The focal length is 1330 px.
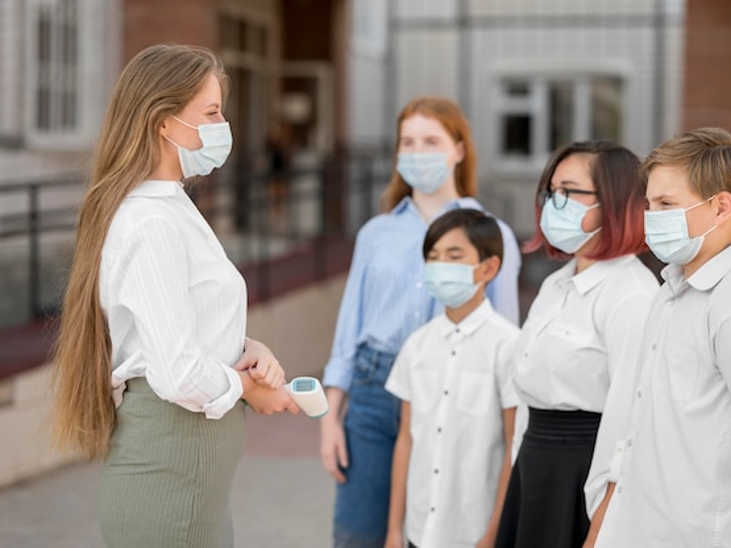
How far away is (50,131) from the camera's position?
44.0ft

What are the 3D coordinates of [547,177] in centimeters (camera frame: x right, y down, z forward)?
(55, -29, 402)

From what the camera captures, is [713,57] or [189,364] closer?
[189,364]

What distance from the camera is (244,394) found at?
320 centimetres

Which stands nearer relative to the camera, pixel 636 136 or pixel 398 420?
pixel 398 420

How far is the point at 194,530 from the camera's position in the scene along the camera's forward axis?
3179mm

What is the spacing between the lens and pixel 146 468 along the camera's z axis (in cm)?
315

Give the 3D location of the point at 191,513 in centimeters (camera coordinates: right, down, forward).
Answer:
(-41, 57, 317)

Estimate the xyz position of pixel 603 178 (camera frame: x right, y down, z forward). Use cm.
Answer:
(69, -28, 388)

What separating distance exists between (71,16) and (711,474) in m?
11.8

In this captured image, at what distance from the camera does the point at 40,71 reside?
1326cm

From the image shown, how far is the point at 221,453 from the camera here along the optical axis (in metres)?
3.23

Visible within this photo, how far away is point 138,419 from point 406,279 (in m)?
1.55

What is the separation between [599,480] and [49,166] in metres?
10.4

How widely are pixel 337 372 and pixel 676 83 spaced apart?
20734 millimetres

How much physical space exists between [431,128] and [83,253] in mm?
1774

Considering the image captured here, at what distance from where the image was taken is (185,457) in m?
3.16

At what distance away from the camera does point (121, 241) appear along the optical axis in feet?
10.1

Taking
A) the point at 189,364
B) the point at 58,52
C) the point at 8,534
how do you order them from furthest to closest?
the point at 58,52
the point at 8,534
the point at 189,364

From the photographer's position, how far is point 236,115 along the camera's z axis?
19.4m

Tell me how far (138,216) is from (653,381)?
1.31 meters

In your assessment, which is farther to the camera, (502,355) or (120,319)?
(502,355)

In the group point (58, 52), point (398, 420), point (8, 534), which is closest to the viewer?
point (398, 420)
